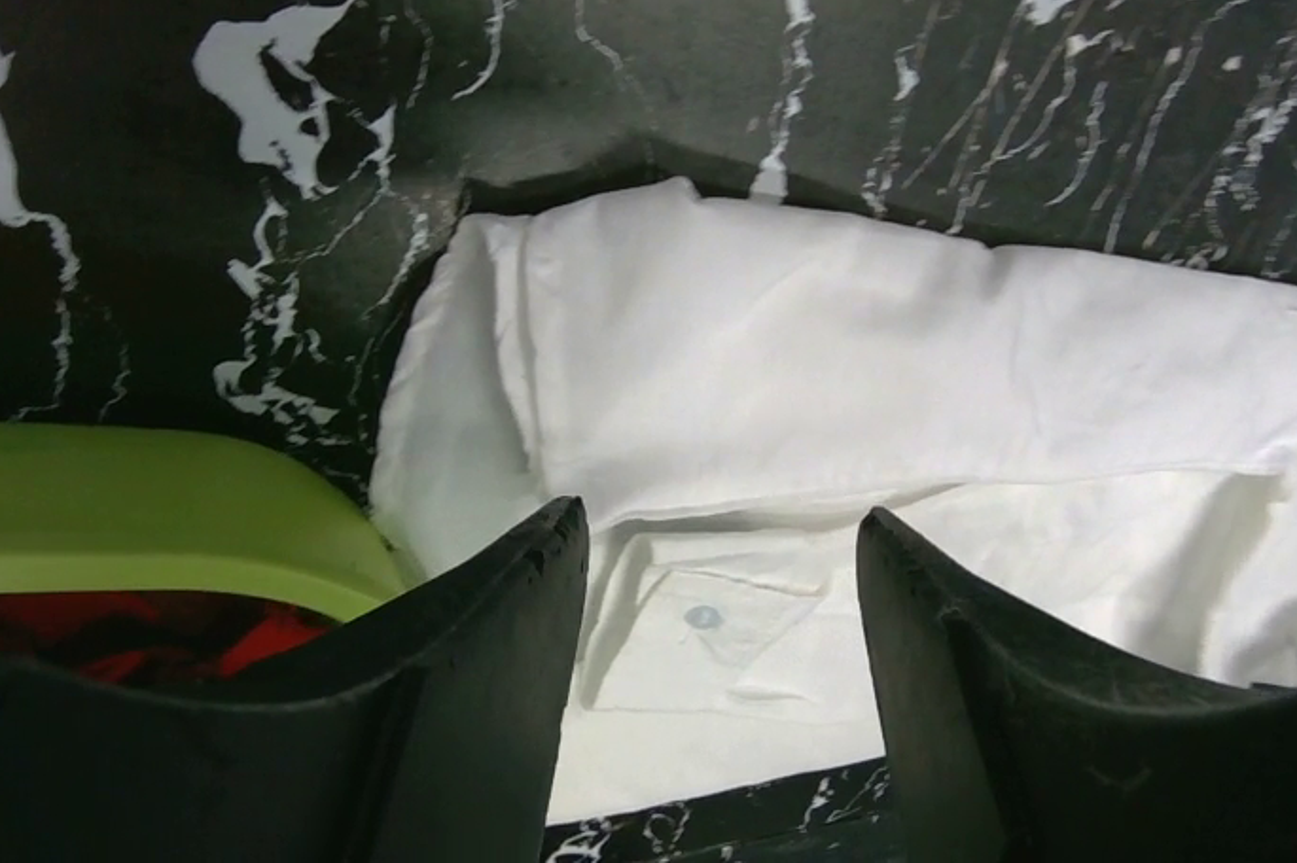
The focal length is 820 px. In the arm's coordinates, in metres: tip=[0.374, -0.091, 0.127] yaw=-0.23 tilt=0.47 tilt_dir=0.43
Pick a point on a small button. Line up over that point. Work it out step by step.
Small button: pixel (703, 617)
Where the gripper would land: (603, 321)
Error right in the image ≈ 0.028 m
Error up in the image ≈ -0.130 m
Image right, in the arm's axes = (cos(yaw), sin(yaw)) = (cos(-0.23), sin(-0.23)) = (0.974, -0.228)
Image up, in the arm's axes = (-sin(yaw), cos(yaw)) = (0.228, 0.974)
Move = error right × image right + error up × image up = 0.028 × (0.974, -0.228) + (-0.130) × (0.228, 0.974) = (-0.002, -0.133) m
New position = tip + move = (0.374, -0.091) + (-0.002, -0.133) = (0.372, -0.224) m
Length of the move = √((-0.002)² + (-0.133)²) = 0.133 m
Lined up before the move (within 0.02 m)? 0.133 ≥ 0.02, so no
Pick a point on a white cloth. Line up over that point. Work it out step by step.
White cloth: pixel (1222, 457)
Where the gripper would land: (603, 321)
Error right in the image ≈ 0.264 m
Error up in the image ≈ -0.114 m
Image right, in the arm's axes = (cos(yaw), sin(yaw)) = (cos(-0.23), sin(-0.23)) = (0.974, -0.228)
Image up, in the arm's axes = (-sin(yaw), cos(yaw)) = (0.228, 0.974)
Move = error right × image right + error up × image up = 0.264 × (0.974, -0.228) + (-0.114) × (0.228, 0.974) = (0.231, -0.171) m
New position = tip + move = (0.374, -0.091) + (0.231, -0.171) = (0.605, -0.262) m
Length of the move = √(0.231² + (-0.171)²) = 0.287 m
Lined up before the move (within 0.02 m)? 0.287 ≥ 0.02, so no
